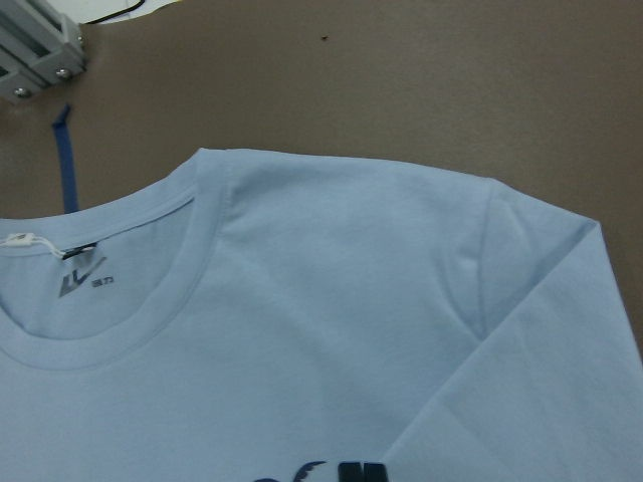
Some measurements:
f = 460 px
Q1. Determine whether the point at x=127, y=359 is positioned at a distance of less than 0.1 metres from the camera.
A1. no

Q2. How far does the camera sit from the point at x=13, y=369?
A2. 0.268 metres

